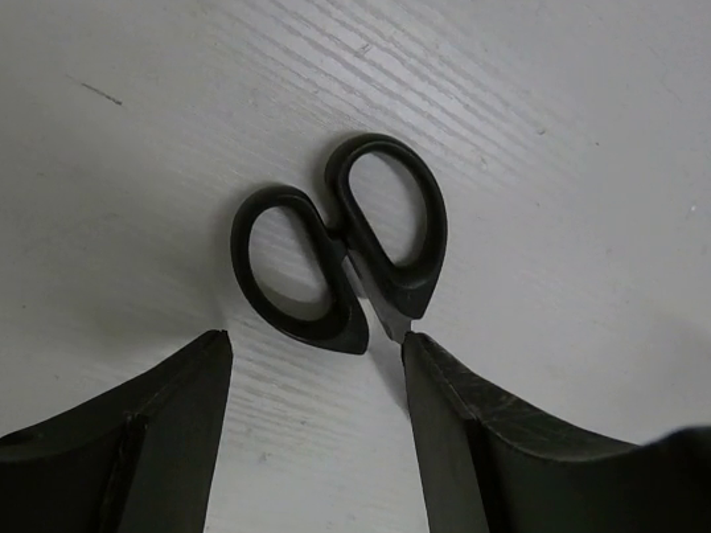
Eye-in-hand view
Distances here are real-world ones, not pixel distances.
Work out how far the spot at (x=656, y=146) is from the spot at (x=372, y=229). ~109 millimetres
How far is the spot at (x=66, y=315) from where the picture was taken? ~138 millimetres
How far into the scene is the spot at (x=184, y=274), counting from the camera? ~144 millimetres
